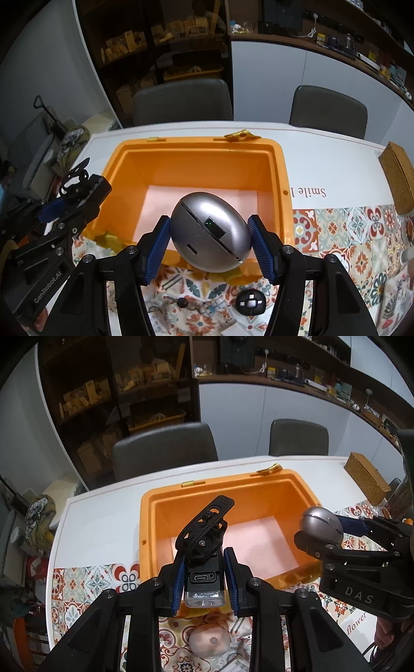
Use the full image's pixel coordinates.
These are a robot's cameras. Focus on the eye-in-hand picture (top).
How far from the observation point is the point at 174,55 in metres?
0.92

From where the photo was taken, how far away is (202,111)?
0.53 m

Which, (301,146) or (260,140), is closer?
(260,140)

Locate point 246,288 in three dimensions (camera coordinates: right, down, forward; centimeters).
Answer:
(6.8, 20.2, 23.4)

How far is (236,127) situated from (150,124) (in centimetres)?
33.0

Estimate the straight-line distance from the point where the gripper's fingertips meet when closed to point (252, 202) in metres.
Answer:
0.21

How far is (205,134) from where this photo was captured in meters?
0.47

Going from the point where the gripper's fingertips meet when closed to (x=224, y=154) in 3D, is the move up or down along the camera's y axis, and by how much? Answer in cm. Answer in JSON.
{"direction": "up", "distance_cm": 7.4}

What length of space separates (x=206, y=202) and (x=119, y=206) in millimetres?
231

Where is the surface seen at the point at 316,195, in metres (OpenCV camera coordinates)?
(0.258, 0.043, 0.320)

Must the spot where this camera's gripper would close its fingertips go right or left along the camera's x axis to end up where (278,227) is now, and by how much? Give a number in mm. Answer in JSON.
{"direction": "right", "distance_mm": 81}

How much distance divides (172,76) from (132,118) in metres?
0.48

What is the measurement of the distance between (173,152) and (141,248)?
0.21 m

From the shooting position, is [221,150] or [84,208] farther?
[221,150]

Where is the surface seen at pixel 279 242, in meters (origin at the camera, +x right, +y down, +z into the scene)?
(0.041, 0.037, 0.081)

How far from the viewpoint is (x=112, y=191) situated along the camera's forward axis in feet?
0.79

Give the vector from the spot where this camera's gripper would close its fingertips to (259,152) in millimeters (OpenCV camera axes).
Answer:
(77, -77, 111)

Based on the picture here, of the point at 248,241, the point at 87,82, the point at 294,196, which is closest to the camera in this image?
the point at 248,241

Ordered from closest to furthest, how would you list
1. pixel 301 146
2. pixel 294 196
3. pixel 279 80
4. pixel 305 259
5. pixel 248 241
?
pixel 305 259, pixel 248 241, pixel 294 196, pixel 301 146, pixel 279 80

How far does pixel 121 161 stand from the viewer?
0.869ft

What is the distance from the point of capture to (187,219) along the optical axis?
0.329 ft

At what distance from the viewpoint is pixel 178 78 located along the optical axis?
0.82m

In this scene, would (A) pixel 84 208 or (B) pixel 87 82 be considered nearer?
(A) pixel 84 208

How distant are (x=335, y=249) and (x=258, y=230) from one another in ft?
1.02

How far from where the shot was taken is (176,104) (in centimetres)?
52.3

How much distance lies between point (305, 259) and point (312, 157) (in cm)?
41.9

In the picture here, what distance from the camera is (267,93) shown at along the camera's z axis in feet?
2.42
